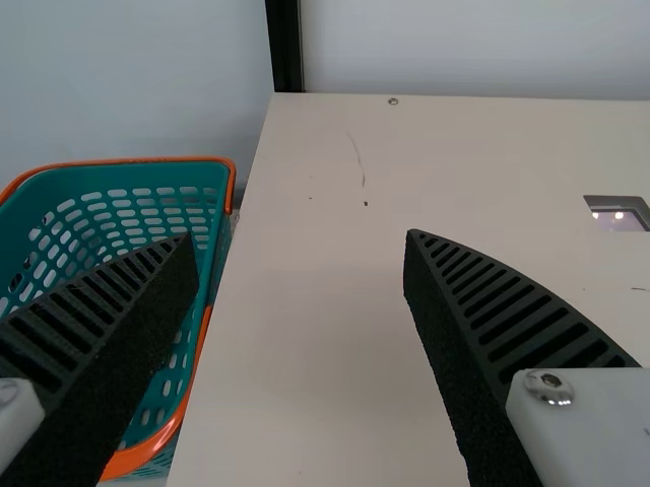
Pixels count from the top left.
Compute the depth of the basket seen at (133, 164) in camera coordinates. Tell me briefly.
Roughly 54.3cm from the viewpoint.
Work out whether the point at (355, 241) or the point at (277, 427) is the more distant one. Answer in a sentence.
The point at (355, 241) is the more distant one.
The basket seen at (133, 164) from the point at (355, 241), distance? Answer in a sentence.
My estimate is 35.4cm.
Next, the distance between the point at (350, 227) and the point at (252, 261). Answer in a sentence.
It comes to 9.9cm.
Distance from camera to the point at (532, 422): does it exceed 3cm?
Yes
